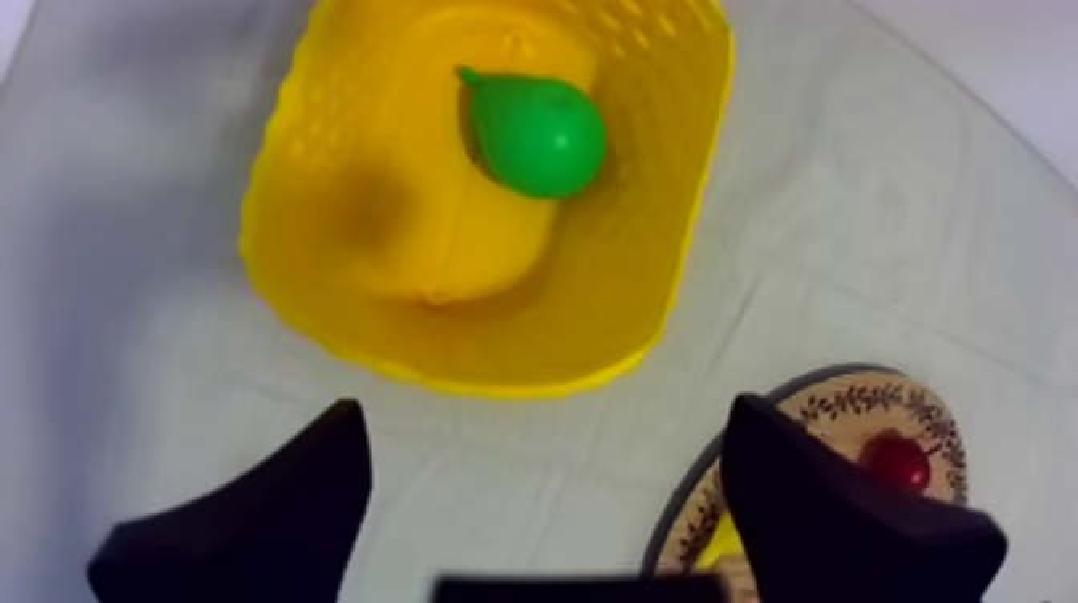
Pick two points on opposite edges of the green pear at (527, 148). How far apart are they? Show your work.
Actual size ≈ 6.3 cm
Endpoints: (522, 195), (536, 77)
Apparent size = sqrt((536 - 522)^2 + (195 - 77)^2) = 119 px
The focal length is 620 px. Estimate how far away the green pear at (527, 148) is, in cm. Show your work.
Distance from the camera = focal length * actual size / apparent size = 620 * 6.3 / 119 = 32.8 cm
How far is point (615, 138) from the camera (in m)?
0.348
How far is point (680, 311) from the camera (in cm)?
39.8
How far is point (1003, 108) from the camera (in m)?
0.436
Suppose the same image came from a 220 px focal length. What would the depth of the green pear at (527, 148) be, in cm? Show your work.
Distance from the camera = focal length * actual size / apparent size = 220 * 6.3 / 119 = 11.6 cm
